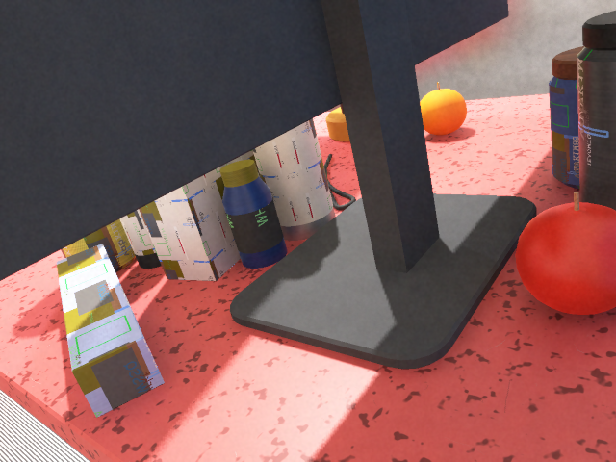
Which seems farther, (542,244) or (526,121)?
(526,121)

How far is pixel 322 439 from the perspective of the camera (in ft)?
0.818

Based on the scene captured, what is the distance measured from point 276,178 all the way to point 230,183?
0.050 metres

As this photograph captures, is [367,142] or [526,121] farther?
[526,121]

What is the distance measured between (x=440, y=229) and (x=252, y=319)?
165 millimetres

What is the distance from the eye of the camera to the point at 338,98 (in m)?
0.319

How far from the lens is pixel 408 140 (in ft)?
1.115

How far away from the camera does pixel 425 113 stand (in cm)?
64.2

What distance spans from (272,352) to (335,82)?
0.577 ft

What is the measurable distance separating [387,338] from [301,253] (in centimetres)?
14.5

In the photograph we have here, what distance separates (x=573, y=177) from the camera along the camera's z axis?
0.424 meters

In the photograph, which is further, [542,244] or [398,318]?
[398,318]

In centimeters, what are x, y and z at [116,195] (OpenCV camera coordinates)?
(-7.8, -1.4, 20.7)

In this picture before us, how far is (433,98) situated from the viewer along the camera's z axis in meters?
0.636

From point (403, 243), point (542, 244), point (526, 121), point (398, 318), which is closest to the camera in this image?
point (542, 244)

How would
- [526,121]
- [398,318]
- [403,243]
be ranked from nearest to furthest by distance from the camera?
[398,318]
[403,243]
[526,121]

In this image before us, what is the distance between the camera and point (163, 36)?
218mm

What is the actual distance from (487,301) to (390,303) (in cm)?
6.1

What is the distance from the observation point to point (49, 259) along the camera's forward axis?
1.929 ft

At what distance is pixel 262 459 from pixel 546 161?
0.407 meters

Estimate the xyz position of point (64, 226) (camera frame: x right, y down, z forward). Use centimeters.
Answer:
(-9.2, -0.2, 19.1)

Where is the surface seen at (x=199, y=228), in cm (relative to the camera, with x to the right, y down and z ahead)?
(-8.9, -0.2, 41.5)

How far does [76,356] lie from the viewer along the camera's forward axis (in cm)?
30.3
